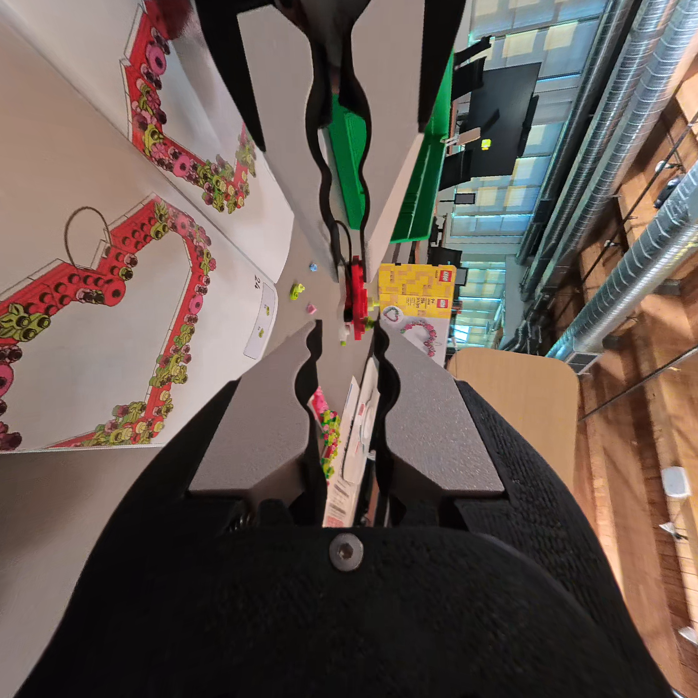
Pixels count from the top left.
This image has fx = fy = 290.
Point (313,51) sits 10.4 cm from the camera.
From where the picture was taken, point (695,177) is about 219.7 cm away.
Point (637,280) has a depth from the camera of 285.9 cm.
